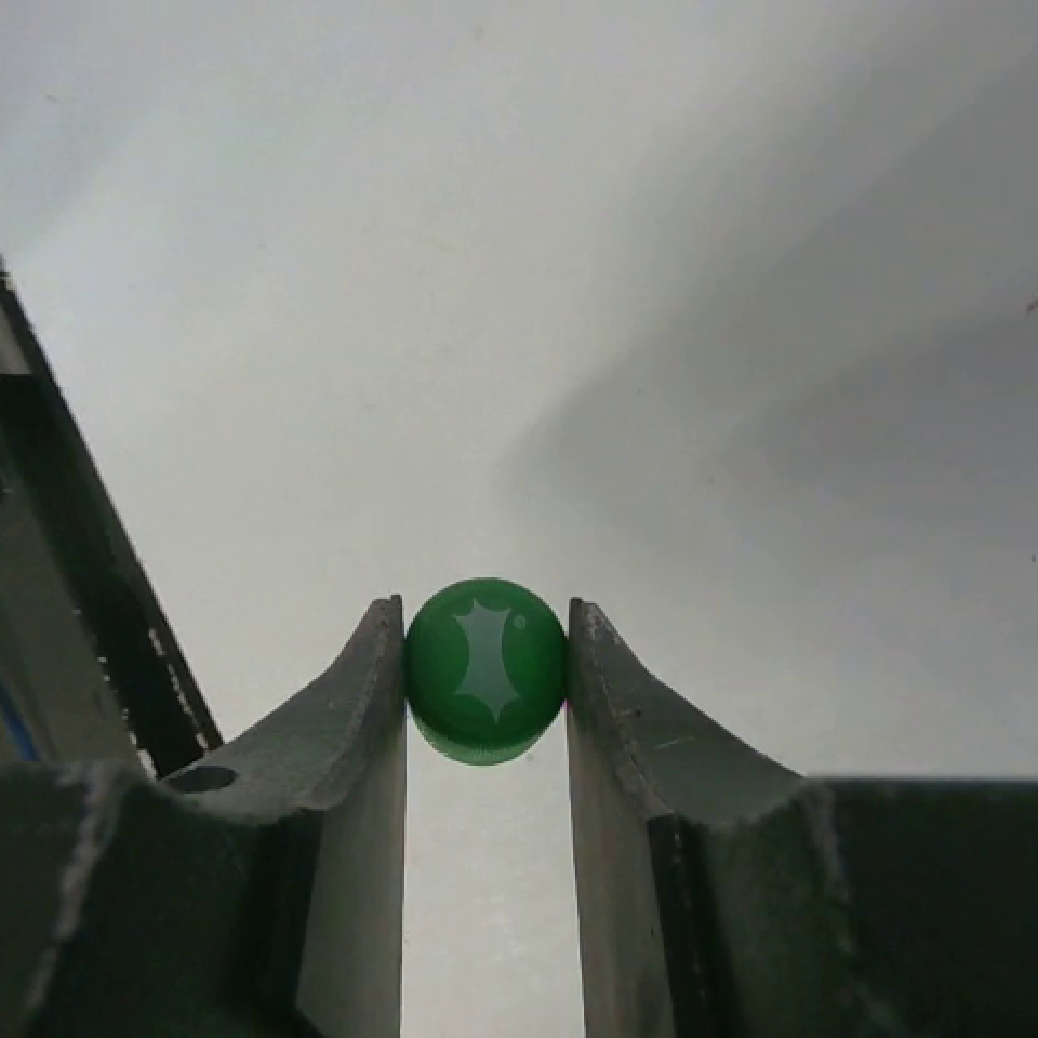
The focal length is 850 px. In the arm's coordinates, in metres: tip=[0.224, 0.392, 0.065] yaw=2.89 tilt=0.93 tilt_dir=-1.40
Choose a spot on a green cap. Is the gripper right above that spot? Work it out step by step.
Green cap: pixel (483, 647)
Where the gripper would land: (493, 620)
Gap right in the picture ≈ 0.008 m
Gap up in the picture ≈ -0.001 m
Picture right, in the arm's axes = (cos(yaw), sin(yaw)) = (cos(2.89), sin(2.89)) = (-0.969, 0.249)
Picture up, in the arm's axes = (-sin(yaw), cos(yaw)) = (-0.249, -0.969)
Move = gap right × picture right + gap up × picture up = 0.008 × (-0.969, 0.249) + (-0.001) × (-0.249, -0.969) = (-0.008, 0.003) m
Goal = tip + move = (0.224, 0.392) + (-0.008, 0.003) = (0.216, 0.395) m
Distance to move = √((-0.008)² + 0.003²) = 0.009 m
Lined up (within 0.02 m)? 0.009 < 0.02, so yes
